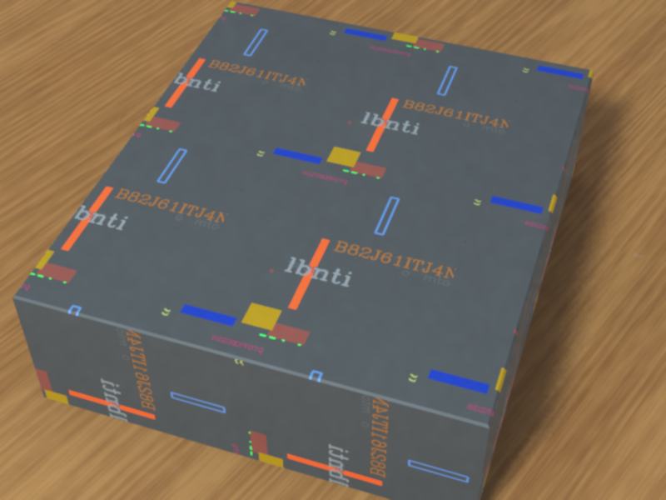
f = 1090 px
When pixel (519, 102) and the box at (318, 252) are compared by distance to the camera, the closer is the box at (318, 252).
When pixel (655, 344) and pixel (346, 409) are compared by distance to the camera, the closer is pixel (346, 409).
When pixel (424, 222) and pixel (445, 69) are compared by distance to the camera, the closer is pixel (424, 222).
